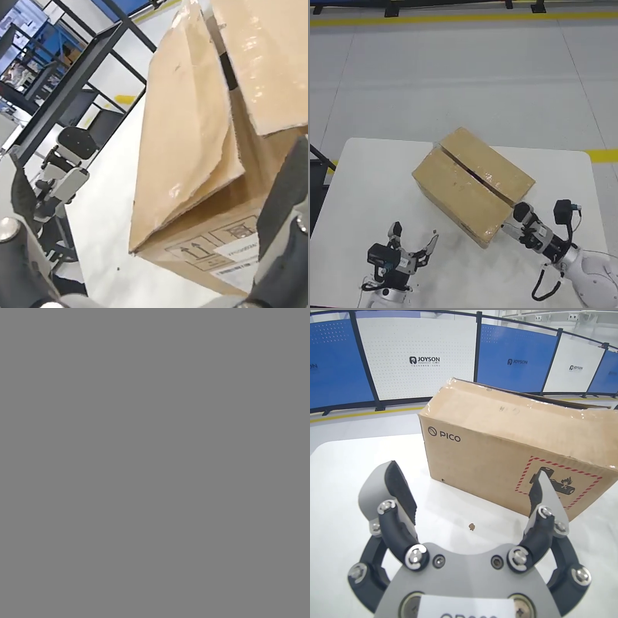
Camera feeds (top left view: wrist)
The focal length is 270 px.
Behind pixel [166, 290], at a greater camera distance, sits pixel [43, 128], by 421 mm.
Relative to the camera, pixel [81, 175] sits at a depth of 319 mm.
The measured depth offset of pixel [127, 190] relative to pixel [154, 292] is 190 mm.
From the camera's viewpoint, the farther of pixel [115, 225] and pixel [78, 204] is pixel [78, 204].
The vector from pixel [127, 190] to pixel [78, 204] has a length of 189 mm.
